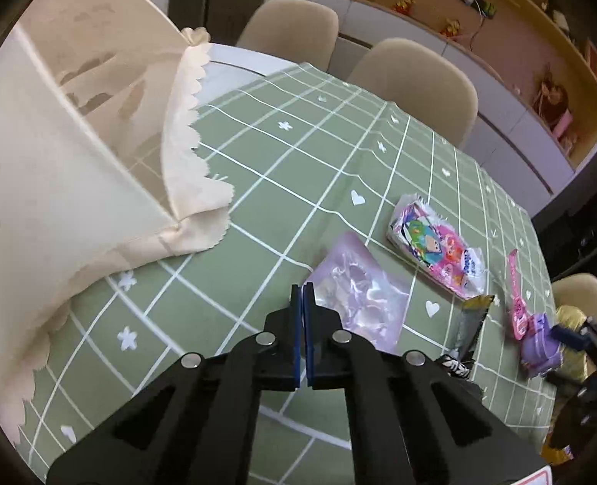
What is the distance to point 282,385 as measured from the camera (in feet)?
0.214

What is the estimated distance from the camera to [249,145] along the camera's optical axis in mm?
196

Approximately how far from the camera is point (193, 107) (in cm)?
20.9

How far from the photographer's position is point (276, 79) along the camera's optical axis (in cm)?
27.8

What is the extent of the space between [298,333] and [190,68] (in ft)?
1.118

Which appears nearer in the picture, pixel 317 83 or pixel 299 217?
pixel 299 217

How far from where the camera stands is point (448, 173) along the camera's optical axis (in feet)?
0.860

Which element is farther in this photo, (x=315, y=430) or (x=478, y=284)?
(x=478, y=284)

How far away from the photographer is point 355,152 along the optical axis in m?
0.225

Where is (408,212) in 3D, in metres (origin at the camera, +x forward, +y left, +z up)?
(0.184, -0.094, 0.025)

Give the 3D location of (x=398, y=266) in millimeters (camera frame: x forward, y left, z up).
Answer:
(169, -77, -19)

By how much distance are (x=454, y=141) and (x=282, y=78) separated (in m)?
0.578

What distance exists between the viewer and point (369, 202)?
19.4 cm

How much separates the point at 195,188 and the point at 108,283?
0.089 metres

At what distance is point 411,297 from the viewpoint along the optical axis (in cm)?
15.8

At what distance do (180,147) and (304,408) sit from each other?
0.674 feet

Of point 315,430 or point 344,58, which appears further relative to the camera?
point 344,58

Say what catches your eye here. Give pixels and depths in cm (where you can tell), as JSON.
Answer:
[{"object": "pouch", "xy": [359, 293], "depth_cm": 13.5}, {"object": "table", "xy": [232, 152], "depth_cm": 18.7}, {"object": "printed wrapper", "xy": [435, 248], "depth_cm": 17.3}, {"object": "toy guitar", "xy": [518, 302]}]
